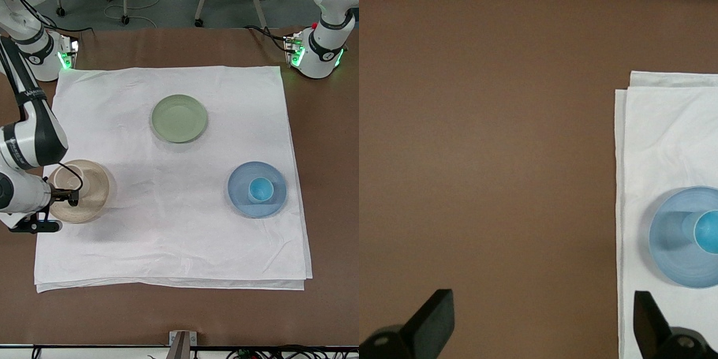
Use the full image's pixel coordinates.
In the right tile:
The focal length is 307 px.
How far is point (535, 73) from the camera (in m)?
0.60
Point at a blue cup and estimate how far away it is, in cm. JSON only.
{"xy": [716, 232], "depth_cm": 55.9}
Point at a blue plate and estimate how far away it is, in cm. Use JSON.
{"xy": [678, 260], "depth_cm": 59.9}
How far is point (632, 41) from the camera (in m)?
0.59
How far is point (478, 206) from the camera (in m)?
0.61
